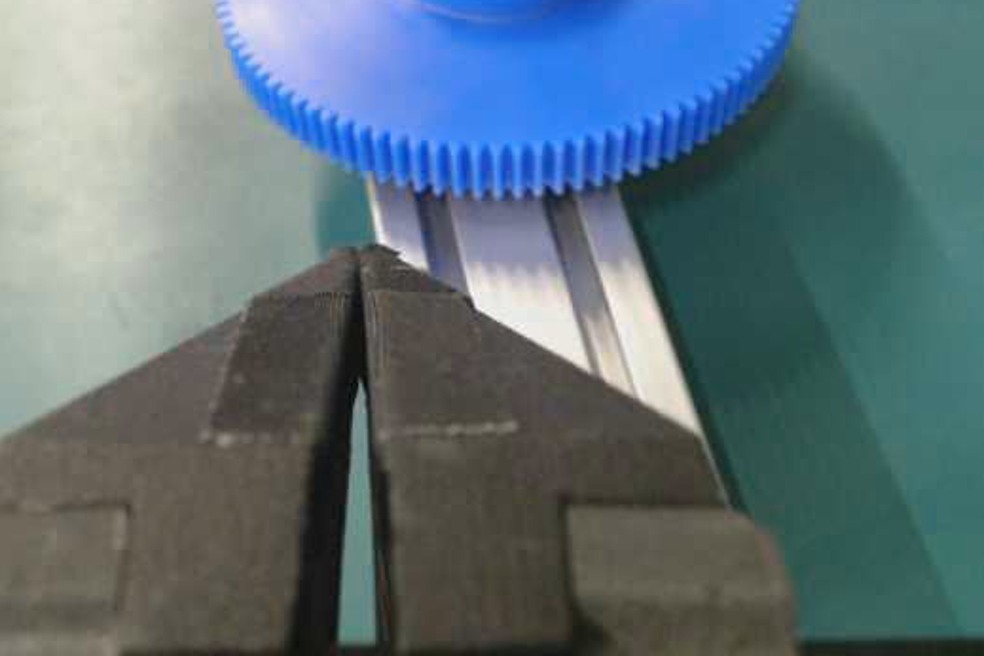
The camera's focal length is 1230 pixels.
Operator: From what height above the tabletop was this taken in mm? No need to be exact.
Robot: 252 millimeters
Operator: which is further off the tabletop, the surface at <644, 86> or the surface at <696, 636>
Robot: The surface at <696, 636>
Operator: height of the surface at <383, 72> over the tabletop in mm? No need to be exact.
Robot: 53 millimeters
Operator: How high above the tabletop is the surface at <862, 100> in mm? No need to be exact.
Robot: 0 millimeters
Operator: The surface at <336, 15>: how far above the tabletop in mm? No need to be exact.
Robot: 53 millimeters
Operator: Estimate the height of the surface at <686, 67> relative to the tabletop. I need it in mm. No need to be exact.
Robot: 53 millimeters
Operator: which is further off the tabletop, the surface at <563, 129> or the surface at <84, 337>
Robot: The surface at <563, 129>
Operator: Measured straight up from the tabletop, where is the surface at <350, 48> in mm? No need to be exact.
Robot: 53 millimeters
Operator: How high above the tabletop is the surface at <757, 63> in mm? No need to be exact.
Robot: 51 millimeters
